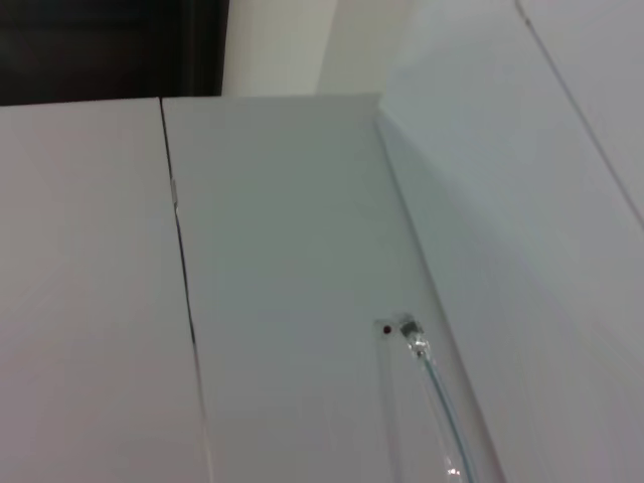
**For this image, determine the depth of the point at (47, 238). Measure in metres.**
0.853 m

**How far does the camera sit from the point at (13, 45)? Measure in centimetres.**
255.4 cm

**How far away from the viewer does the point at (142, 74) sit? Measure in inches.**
111.3 in

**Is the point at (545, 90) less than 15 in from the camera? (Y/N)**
N

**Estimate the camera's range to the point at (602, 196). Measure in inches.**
23.2 in

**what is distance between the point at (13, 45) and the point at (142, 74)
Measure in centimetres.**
53.0 cm

